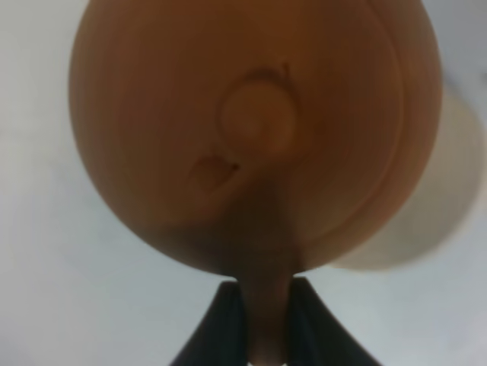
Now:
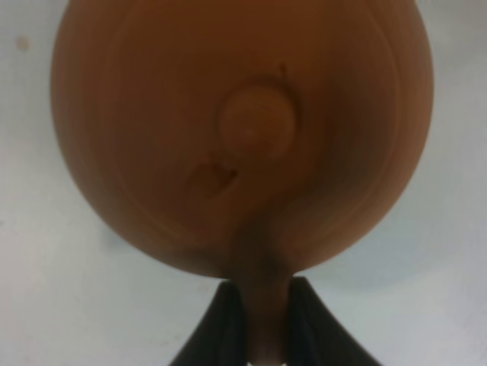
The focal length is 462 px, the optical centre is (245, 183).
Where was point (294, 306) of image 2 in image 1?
on the gripper
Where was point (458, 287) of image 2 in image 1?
[445, 327]
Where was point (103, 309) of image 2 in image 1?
hidden
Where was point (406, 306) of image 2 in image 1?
[412, 331]
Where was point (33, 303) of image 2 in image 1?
[201, 276]
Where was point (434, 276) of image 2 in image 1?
[435, 318]
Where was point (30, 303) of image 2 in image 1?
[200, 275]
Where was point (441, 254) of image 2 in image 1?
[443, 306]
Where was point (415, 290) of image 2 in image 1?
[421, 323]
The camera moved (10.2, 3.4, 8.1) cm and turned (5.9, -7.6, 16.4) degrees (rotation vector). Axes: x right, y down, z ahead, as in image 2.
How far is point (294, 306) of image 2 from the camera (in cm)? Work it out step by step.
Match in image 1: it moves with the camera, so can't triangulate
Depth ≈ 10.0 cm
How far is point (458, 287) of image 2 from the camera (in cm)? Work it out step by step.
Match in image 1: (445, 327)
Lens distortion: small
Corrected for the turn = (445, 327) rotated by (-5.9, 7.6, -16.4) degrees = (575, 314)
Parallax in x = 575 - 458 = 117 px
Pixels from centre = 575 - 245 = 330 px
Depth = (focal length × move right - pixels from centre × move ahead) / parallax = (462 × 10.2 - 330 × 8.1) / 117 = (4712.4 - 2673) / 117 = 2039.4 / 117 = 17.4 cm
